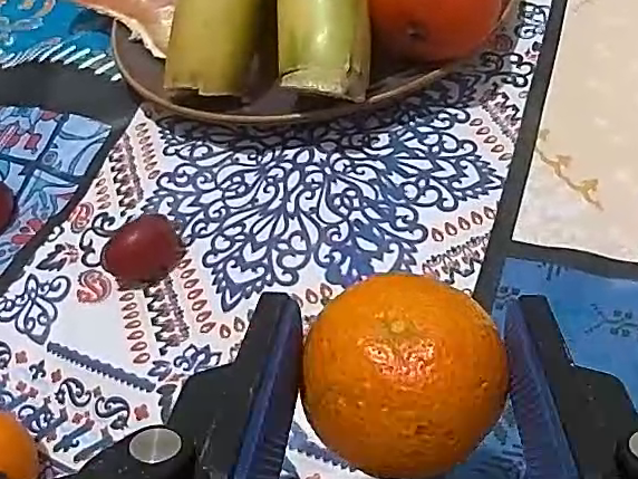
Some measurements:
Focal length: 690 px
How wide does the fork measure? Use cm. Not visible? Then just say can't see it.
can't see it

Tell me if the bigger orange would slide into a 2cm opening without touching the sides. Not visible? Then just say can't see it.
No.

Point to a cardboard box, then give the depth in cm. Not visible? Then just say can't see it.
can't see it

